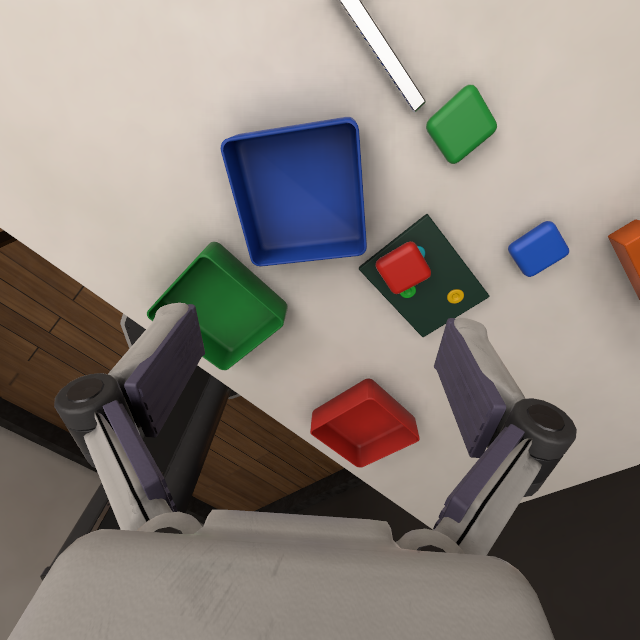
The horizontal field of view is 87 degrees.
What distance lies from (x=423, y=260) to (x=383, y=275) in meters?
0.048

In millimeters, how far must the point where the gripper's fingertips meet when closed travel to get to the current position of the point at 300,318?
337

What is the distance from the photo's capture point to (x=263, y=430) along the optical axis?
72.76 inches

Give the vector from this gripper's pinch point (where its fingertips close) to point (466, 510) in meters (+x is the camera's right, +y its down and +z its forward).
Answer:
(0.030, 0.033, -0.067)

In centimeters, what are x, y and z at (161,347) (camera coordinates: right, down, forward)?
(-5.1, 0.9, 10.8)

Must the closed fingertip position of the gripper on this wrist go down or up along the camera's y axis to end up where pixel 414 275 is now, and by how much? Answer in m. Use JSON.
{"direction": "up", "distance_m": 0.058}

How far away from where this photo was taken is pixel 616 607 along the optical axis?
38.44 inches

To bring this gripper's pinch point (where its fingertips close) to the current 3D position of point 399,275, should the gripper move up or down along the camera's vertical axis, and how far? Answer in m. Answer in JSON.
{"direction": "up", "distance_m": 0.058}

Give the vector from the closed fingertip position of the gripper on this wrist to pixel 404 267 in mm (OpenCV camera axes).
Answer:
(98, -67, 252)

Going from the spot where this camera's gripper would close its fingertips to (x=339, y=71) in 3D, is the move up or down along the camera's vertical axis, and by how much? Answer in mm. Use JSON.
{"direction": "up", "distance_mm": 238}

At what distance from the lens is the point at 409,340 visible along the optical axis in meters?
0.483

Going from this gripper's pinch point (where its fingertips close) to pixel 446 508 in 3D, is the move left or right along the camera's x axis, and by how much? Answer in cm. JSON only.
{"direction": "right", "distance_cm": 2.8}

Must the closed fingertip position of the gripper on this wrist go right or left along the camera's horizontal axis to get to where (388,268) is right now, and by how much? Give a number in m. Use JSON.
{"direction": "right", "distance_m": 0.080}

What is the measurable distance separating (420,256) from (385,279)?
0.155 ft

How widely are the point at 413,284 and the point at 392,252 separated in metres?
0.047

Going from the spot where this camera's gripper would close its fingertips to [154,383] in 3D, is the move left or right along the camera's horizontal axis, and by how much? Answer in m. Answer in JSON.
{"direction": "left", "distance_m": 0.051}

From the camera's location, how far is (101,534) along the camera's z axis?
5.1 centimetres

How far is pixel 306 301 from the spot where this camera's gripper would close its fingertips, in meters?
0.322

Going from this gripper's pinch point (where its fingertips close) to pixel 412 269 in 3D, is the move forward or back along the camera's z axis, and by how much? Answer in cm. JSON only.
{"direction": "forward", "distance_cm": 25.3}

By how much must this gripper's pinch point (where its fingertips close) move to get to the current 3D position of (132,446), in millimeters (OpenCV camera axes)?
(-43, 23, -58)
